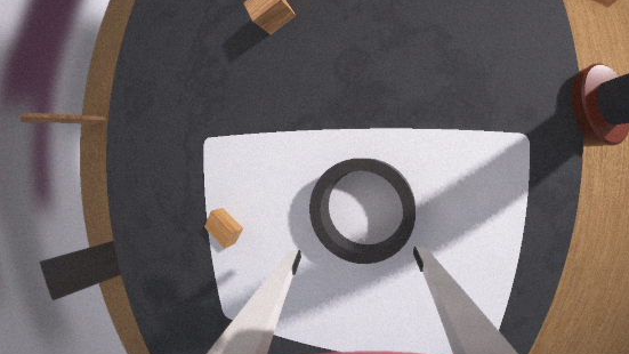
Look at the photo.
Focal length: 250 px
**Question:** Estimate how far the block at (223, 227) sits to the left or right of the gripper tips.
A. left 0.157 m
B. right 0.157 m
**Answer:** A

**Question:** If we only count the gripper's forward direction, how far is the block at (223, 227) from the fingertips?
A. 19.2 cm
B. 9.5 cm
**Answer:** B

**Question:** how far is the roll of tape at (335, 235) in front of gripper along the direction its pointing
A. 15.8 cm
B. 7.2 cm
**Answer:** B

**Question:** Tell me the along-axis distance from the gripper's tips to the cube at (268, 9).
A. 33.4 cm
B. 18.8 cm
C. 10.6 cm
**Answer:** C

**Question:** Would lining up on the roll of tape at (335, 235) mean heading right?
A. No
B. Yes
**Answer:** A

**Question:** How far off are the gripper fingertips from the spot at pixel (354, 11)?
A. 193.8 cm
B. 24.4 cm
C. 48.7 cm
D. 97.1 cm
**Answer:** B

